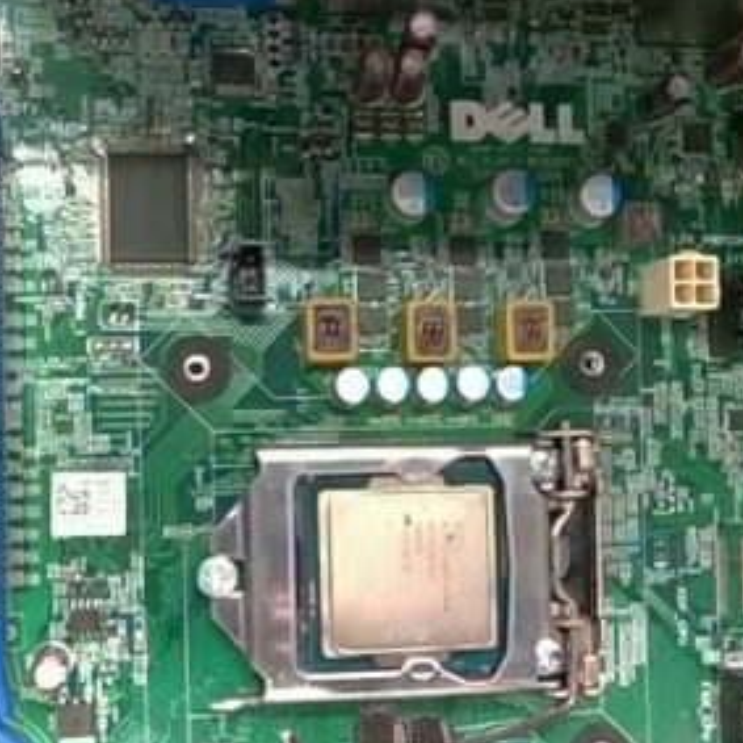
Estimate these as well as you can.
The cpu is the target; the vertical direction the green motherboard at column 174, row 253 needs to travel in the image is down.
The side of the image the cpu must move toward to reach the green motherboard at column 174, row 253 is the left.
